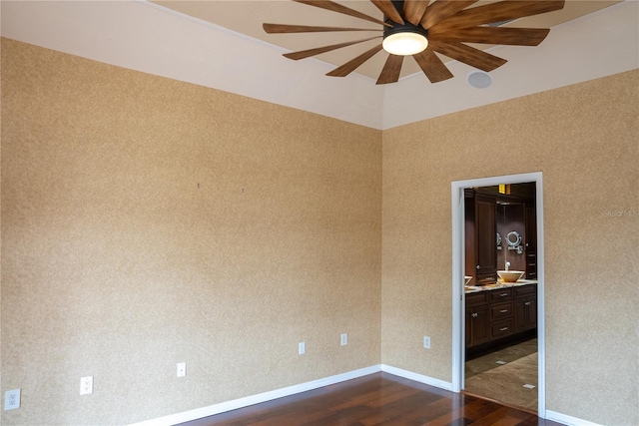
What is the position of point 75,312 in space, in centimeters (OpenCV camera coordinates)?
(-176, 72, 304)

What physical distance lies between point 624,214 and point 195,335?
141 inches

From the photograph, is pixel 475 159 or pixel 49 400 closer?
pixel 49 400

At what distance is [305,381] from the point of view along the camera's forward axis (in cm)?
430

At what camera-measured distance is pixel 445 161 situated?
14.9 ft

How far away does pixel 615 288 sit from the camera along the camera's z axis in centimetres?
329

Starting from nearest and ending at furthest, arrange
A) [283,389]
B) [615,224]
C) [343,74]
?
[343,74] < [615,224] < [283,389]

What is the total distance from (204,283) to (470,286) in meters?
3.70

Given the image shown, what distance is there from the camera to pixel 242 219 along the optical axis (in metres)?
3.92

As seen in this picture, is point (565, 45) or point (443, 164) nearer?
point (565, 45)

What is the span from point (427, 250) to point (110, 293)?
314cm

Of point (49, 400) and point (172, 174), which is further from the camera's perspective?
point (172, 174)

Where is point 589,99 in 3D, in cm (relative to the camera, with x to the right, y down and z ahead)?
(223, -94, 348)

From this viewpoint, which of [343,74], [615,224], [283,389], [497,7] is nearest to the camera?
[497,7]

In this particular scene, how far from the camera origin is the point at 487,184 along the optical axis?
13.7ft

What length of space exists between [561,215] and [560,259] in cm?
38

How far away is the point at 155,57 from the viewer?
3.32 metres

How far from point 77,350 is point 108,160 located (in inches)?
55.6

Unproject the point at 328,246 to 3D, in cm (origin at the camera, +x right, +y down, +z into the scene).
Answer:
(10, 37, 458)

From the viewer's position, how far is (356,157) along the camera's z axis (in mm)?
4906

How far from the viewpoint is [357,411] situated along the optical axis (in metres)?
3.79

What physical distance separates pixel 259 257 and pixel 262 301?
0.42 metres

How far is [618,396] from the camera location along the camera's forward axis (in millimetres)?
3234
